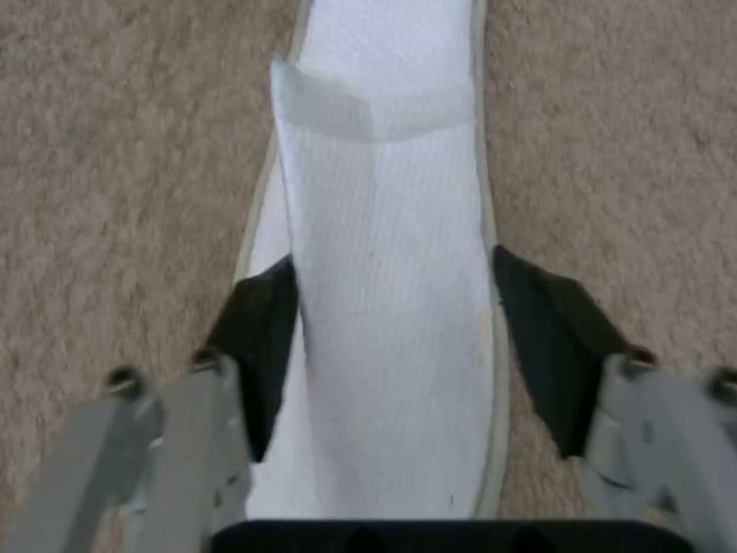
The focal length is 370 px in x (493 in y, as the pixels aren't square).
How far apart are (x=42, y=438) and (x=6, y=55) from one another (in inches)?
5.71

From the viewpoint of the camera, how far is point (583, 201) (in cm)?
15.2

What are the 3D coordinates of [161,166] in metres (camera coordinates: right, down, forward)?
(-0.094, -0.037, 0.165)

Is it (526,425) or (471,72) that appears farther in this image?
(471,72)

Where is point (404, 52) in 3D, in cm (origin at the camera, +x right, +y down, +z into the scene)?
(1.6, -7.8, 17.0)

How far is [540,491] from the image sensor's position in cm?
13.3

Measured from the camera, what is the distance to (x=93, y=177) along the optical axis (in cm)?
16.6

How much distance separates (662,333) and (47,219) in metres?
0.263

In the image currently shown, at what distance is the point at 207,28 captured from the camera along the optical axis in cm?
17.8

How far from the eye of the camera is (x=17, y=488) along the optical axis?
0.464 ft

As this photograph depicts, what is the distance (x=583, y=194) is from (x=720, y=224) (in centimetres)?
5.4

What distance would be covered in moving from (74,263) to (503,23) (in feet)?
0.688

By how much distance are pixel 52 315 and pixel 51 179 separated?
0.161 feet

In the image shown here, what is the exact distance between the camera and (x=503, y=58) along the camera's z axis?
0.547 feet

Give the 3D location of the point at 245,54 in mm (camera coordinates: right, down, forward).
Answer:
(-59, -79, 174)

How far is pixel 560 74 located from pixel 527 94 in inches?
0.67

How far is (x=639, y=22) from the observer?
167 millimetres

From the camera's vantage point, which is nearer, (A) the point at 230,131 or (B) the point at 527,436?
(B) the point at 527,436

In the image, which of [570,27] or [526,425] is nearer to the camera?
[526,425]

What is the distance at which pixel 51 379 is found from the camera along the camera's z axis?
0.149 meters

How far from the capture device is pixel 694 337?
0.140 meters
